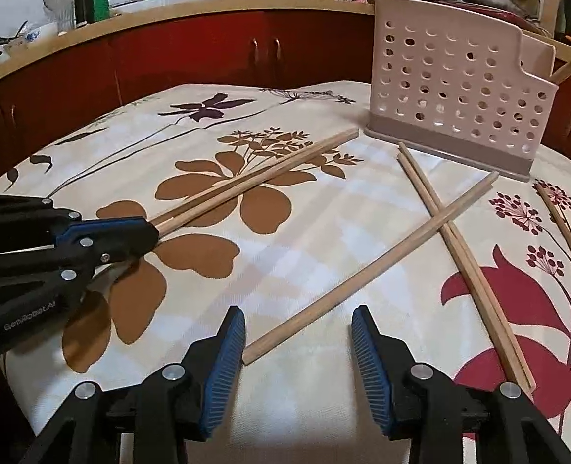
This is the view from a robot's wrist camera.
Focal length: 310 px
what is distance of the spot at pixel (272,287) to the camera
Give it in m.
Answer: approx. 0.151 meters
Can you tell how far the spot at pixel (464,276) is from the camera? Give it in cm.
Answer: approx. 14.8 centimeters
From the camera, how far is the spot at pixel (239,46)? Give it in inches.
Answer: approx. 27.6 inches
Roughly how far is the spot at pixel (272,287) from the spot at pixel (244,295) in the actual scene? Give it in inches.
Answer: approx. 0.6 inches
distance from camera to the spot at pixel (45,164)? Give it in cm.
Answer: approx. 30.2 centimeters
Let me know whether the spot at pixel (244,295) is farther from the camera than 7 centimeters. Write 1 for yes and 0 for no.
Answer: 1
